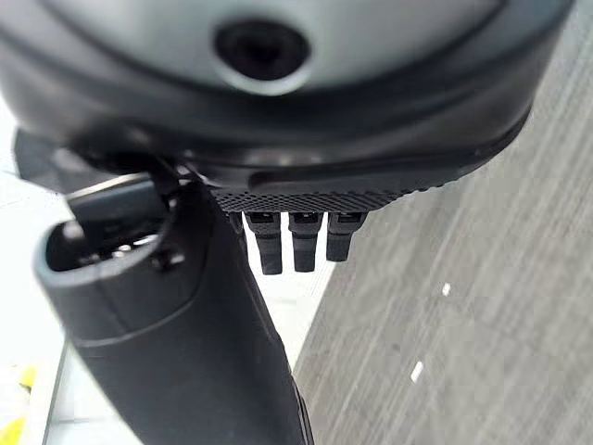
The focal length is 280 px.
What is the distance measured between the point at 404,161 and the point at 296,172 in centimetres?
2.5

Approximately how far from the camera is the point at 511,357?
61.5 cm

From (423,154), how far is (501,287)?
2.442 feet

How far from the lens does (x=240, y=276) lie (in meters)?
0.063

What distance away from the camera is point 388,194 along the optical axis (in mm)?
79

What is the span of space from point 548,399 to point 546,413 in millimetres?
30

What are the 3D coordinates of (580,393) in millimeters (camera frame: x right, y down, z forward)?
(542, 304, 513)

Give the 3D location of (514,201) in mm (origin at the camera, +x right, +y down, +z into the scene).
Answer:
(499, -71, 631)

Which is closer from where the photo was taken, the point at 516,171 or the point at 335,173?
the point at 335,173

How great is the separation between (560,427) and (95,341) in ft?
2.700

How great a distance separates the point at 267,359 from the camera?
2.73 inches

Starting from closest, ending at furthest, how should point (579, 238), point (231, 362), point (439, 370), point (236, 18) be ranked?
point (236, 18) < point (231, 362) < point (579, 238) < point (439, 370)

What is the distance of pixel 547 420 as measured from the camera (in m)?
0.552

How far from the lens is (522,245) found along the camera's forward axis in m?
0.613

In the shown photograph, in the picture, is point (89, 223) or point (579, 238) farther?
point (579, 238)

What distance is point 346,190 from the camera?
0.244ft

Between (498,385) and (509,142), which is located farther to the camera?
(498,385)

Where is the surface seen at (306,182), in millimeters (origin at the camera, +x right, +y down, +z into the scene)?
(3, -12, 64)

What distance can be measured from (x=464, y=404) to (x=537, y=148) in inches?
24.42

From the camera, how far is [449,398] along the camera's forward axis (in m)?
0.713

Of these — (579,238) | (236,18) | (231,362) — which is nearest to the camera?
(236,18)

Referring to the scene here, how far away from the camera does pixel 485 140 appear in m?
0.062

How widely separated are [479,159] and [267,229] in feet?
0.314
